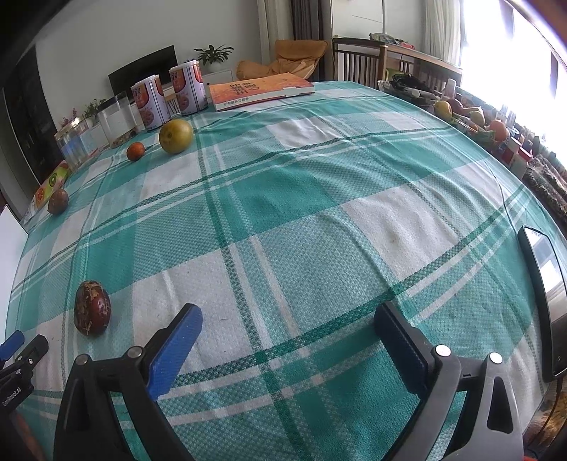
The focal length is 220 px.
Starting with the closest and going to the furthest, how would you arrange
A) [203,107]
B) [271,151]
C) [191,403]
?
[191,403] < [271,151] < [203,107]

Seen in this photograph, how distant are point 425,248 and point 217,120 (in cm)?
35.3

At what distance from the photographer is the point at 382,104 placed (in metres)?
0.335

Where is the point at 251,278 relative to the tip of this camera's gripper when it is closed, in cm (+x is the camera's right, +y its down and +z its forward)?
(-2.2, -1.5, 0.2)

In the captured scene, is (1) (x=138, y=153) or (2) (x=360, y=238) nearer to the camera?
(2) (x=360, y=238)

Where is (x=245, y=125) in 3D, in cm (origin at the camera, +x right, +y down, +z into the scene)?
(-6.0, -17.3, 28.0)

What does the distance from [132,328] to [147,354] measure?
0.070 metres

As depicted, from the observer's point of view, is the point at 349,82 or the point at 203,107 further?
the point at 349,82

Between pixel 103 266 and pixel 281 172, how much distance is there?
0.189 metres

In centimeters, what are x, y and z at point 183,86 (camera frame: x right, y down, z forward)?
(-20.6, -31.5, 31.7)

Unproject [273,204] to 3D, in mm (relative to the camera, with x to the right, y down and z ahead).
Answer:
(-10, -31, 170)

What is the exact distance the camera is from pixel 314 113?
0.290 m

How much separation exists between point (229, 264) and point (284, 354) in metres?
0.068

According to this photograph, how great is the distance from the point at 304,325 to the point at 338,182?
12.6cm

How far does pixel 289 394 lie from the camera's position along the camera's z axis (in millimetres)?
89

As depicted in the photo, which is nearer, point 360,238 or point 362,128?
point 360,238

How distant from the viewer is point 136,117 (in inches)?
13.42

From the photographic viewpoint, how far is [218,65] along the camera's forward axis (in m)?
1.821

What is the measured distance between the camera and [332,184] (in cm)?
18.0

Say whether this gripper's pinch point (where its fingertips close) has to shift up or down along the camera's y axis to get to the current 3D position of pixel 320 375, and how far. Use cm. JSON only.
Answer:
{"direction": "down", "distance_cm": 2.9}

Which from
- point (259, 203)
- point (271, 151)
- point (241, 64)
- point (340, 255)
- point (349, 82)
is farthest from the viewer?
point (241, 64)

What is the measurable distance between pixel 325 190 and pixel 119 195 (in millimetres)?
245

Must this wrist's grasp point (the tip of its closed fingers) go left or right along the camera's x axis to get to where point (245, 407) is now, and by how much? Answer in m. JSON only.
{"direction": "left", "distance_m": 0.022}

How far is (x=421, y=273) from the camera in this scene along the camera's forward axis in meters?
0.122

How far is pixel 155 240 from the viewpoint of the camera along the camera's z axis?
15.8 cm

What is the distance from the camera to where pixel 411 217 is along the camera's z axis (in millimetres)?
152

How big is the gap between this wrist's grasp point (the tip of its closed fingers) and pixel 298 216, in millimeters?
65
